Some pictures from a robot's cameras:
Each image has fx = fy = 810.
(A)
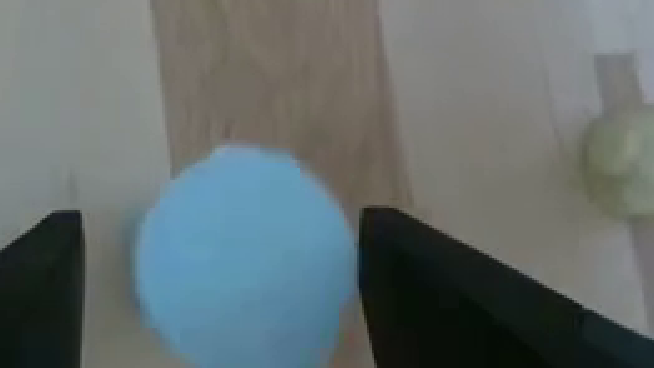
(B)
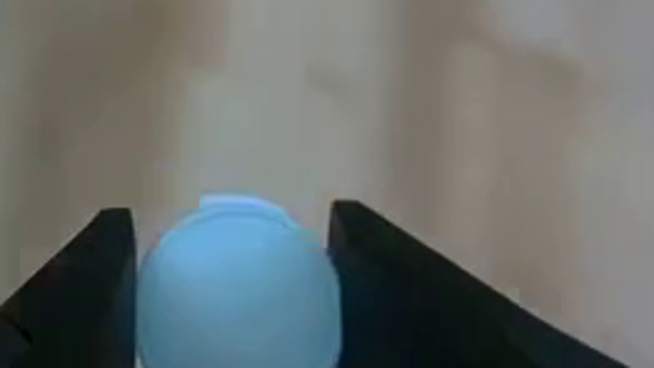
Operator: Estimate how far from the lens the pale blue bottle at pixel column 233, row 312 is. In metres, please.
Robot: 0.096 m
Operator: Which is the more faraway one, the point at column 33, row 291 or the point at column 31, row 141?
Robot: the point at column 31, row 141
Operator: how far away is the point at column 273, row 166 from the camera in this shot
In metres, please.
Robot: 0.360 m
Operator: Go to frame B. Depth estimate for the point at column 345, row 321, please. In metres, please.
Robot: 0.100 m
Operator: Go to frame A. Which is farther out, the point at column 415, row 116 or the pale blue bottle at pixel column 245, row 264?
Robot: the point at column 415, row 116
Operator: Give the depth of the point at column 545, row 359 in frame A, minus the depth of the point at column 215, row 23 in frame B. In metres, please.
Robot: -0.303 m
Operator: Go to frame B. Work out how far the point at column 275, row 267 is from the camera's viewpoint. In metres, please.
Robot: 0.098 m
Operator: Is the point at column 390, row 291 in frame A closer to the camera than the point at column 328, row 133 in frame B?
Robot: yes
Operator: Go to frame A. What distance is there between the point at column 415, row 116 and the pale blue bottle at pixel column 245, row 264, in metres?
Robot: 0.082 m
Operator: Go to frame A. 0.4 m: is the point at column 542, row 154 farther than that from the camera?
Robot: no
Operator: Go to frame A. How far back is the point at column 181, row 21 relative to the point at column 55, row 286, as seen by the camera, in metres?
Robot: 0.076 m
